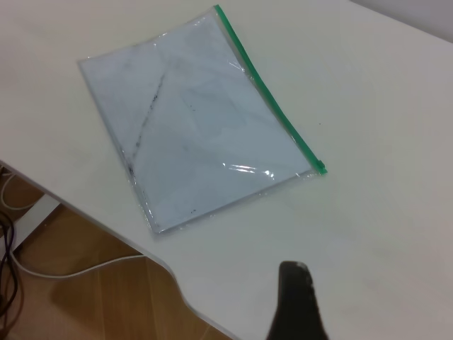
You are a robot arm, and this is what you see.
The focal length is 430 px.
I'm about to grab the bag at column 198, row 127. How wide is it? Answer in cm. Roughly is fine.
Around 23 cm
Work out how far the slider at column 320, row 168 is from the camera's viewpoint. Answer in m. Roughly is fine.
Around 0.56 m
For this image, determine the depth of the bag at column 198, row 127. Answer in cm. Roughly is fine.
Around 59 cm
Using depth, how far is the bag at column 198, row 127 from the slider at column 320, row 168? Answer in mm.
Around 173 mm
